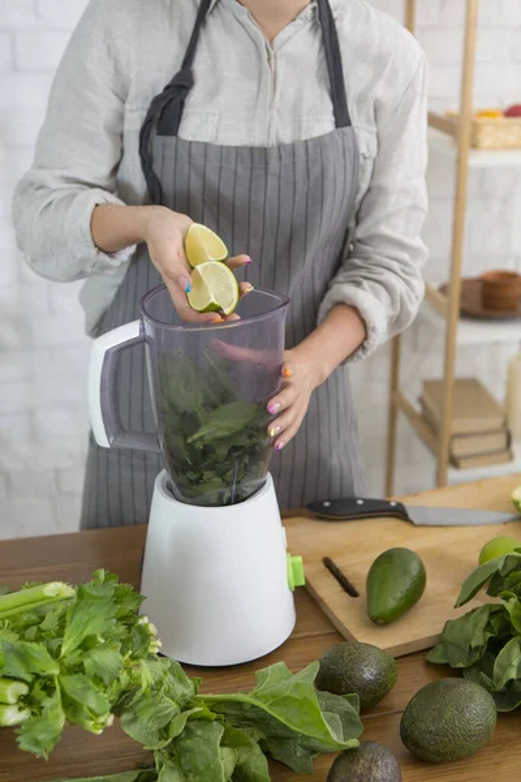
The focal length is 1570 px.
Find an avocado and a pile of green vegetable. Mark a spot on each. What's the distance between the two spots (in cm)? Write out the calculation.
Avocado: pixel (448, 721), depth: about 137.0 cm
Pile of green vegetable: pixel (211, 432), depth: about 149.6 cm
Difference across the image: about 32.7 cm
Depth difference = 149.6 - 137.0 = 12.6 cm
Distance = sqrt(difference across the image^2 + depth difference^2) = sqrt(32.7^2 + 12.6^2) = 35.0 cm
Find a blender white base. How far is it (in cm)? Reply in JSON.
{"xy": [218, 579], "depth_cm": 150.3}
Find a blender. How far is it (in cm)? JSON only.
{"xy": [206, 476], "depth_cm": 151.6}
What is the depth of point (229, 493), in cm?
152.9
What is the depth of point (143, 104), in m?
1.846
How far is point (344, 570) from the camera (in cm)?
168.1
